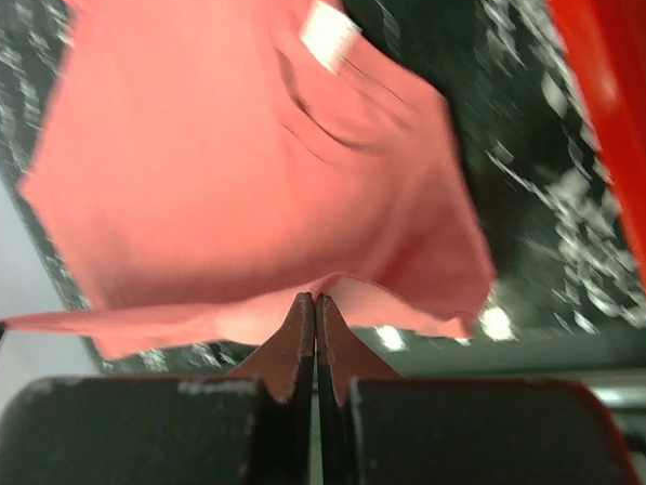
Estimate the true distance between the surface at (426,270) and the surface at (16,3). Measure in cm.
59.4 cm
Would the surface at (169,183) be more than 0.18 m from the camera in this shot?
yep
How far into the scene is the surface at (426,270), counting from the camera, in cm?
30.2 cm
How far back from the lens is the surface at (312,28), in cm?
29.6 cm
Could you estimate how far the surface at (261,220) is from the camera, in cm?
38.7 cm
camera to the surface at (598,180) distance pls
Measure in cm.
23.2 cm
